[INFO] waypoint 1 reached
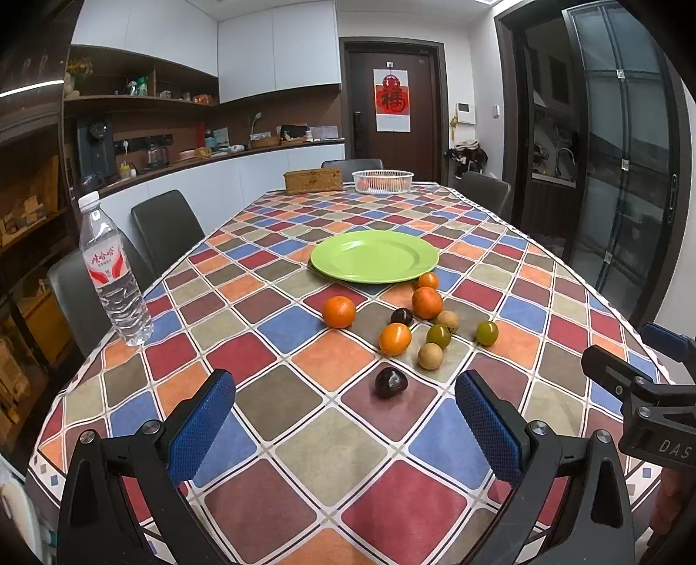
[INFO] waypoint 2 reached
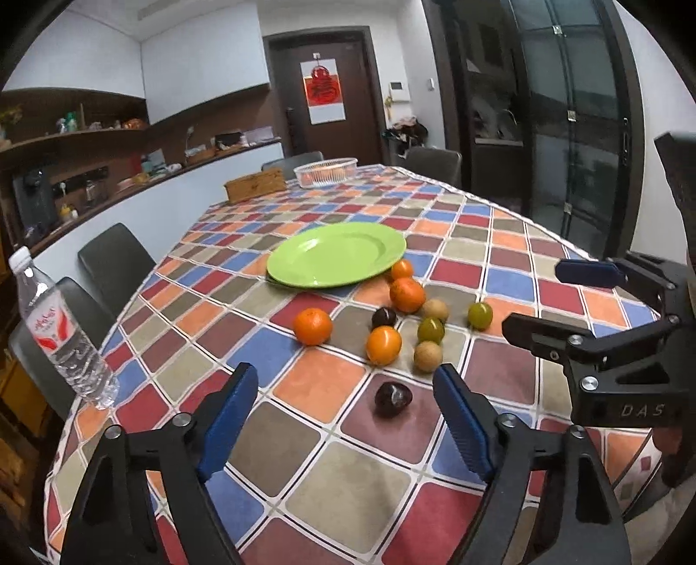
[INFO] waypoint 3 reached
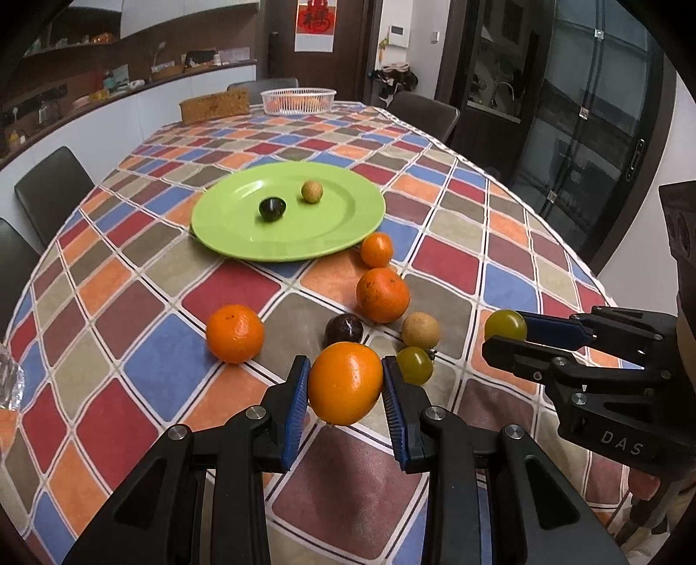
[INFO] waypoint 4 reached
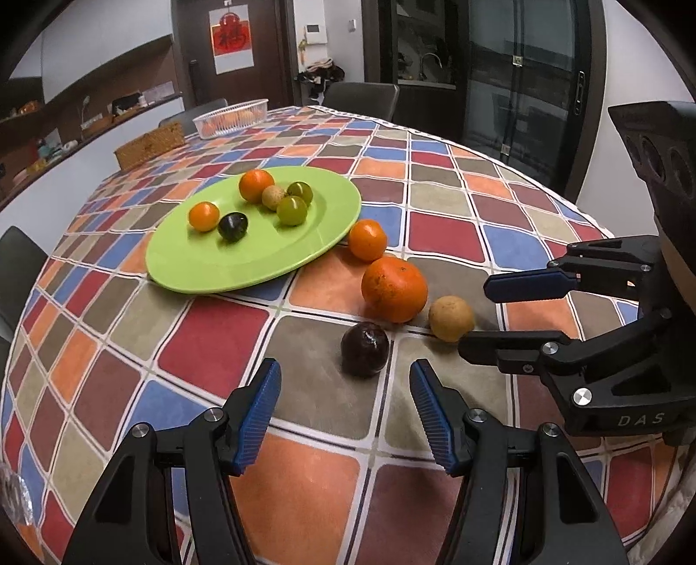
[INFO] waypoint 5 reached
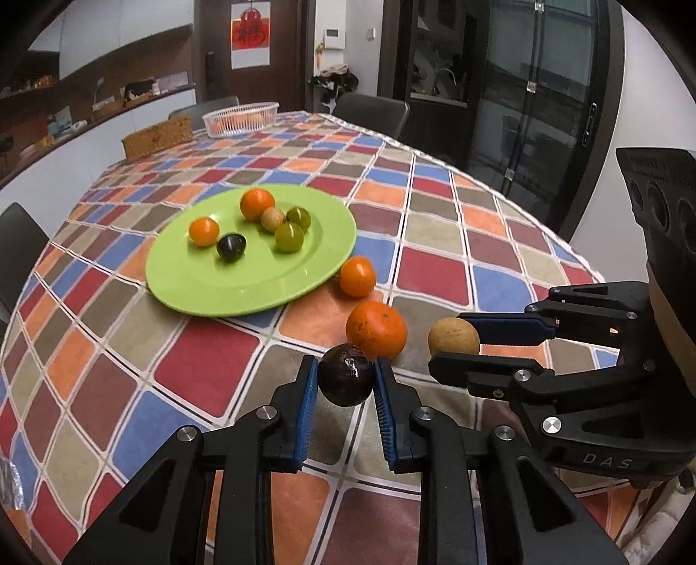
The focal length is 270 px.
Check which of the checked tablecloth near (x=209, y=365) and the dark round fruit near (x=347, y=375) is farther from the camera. the checked tablecloth
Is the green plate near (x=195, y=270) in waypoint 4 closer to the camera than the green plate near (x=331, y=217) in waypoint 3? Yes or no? yes
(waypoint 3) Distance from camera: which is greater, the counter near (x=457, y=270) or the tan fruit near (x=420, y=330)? the counter
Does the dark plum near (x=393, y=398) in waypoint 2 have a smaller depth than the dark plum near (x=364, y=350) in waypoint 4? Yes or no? no
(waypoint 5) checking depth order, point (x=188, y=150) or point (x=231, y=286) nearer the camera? point (x=231, y=286)
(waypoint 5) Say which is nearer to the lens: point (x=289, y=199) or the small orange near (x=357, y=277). the small orange near (x=357, y=277)
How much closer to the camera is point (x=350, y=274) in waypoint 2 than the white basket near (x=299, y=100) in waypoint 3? 325 millimeters
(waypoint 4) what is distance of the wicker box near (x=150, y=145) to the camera approx. 599 millimeters
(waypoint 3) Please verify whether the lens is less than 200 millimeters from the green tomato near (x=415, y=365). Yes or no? yes
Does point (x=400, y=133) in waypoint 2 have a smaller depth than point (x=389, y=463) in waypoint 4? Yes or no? no
